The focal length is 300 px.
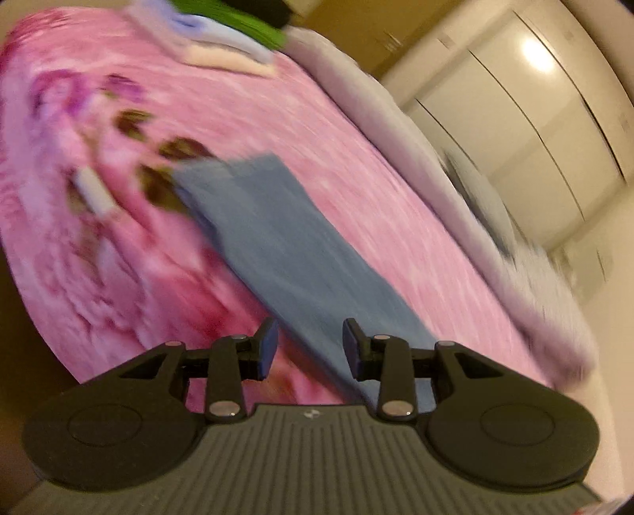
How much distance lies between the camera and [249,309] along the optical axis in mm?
206

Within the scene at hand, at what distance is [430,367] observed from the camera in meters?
0.097

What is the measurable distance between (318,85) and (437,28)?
4.241 ft

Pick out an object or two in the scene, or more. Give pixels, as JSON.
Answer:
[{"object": "pink floral blanket", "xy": [119, 257]}, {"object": "white quilt", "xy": [416, 131]}]

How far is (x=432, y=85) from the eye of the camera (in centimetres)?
161.2

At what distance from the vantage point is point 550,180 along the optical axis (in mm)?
1591

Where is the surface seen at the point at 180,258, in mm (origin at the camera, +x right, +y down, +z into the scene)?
(-92, 3, 192)

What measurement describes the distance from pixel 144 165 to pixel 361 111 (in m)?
0.779

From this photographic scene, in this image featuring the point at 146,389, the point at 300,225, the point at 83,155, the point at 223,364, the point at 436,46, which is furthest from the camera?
the point at 436,46

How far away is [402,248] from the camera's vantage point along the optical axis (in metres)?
0.519

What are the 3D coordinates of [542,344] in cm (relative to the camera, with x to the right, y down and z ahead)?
(94.4, 37.1, 90.5)

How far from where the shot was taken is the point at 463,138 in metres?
1.729

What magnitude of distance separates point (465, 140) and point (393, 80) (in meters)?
0.637

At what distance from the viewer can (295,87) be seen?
0.672 metres

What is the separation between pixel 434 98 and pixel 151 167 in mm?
1973

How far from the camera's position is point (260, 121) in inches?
16.16

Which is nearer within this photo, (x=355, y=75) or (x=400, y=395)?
(x=400, y=395)

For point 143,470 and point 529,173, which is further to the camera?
point 529,173
